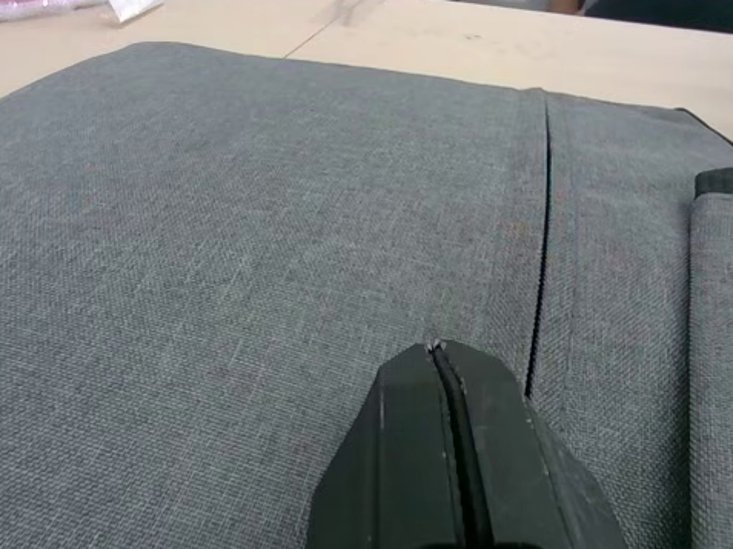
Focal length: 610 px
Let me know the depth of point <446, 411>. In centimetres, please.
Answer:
The camera is 7.0 cm from point <446, 411>.
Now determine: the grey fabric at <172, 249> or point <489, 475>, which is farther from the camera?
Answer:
The grey fabric at <172, 249> is deeper.
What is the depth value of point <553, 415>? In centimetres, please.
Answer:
9.5 cm from the camera.
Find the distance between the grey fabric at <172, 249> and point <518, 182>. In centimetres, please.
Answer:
Somewhere around 9.1 cm.
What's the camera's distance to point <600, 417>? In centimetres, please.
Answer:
The camera is 9.6 cm from point <600, 417>.
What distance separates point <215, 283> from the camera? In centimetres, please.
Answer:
Roughly 12.8 cm.
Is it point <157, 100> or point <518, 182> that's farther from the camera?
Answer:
Point <157, 100>.
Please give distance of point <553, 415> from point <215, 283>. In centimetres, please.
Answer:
Estimated: 7.3 cm.
